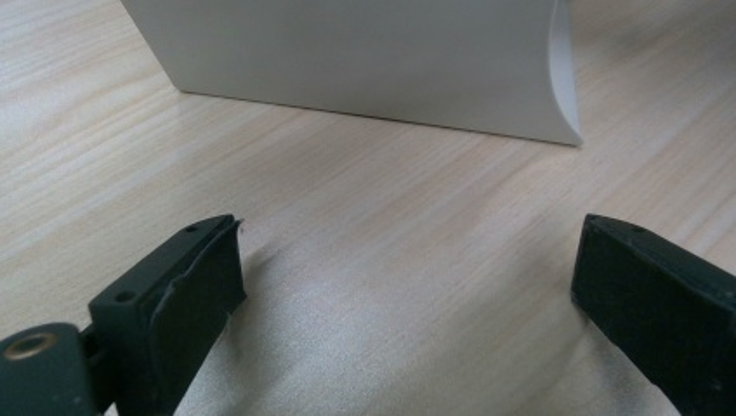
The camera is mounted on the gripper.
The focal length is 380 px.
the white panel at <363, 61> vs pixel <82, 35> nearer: The white panel at <363, 61>
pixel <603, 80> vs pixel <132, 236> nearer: Pixel <132, 236>
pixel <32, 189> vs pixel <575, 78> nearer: Pixel <32, 189>
